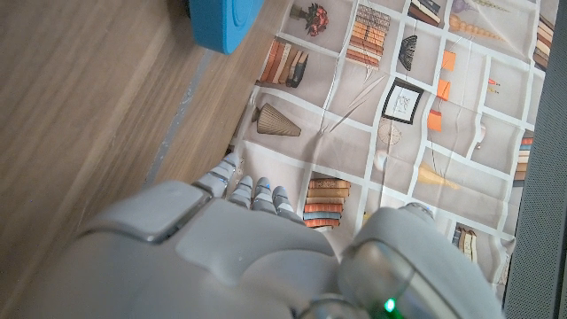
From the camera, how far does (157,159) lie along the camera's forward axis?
236 mm

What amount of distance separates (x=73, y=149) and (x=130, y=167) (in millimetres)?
61

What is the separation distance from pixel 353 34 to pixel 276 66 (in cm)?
25.6

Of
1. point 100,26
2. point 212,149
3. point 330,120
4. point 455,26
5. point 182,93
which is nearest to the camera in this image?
point 100,26

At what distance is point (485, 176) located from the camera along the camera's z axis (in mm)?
593

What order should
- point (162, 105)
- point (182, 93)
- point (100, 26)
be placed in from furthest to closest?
point (182, 93) > point (162, 105) > point (100, 26)

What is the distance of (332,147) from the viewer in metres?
0.545

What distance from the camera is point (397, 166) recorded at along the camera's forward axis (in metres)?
0.545

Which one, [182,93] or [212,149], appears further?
[212,149]

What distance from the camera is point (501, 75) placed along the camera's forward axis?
0.632 meters

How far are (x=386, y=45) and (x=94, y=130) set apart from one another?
70.9 cm

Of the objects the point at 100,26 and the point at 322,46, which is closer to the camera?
the point at 100,26

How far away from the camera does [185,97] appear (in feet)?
0.798

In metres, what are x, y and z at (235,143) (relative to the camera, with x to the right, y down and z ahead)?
(-0.134, -0.053, 0.509)

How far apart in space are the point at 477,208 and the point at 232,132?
0.731m

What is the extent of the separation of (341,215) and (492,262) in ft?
1.523

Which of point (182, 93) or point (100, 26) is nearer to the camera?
point (100, 26)

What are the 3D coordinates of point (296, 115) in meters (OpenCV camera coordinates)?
(0.025, -0.129, 0.543)

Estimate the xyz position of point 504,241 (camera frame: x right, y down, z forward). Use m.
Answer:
(0.642, 0.205, 0.584)

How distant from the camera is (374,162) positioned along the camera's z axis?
538mm

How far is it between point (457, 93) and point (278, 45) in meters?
0.563

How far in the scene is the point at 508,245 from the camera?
579 mm

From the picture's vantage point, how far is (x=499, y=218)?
1.935 feet
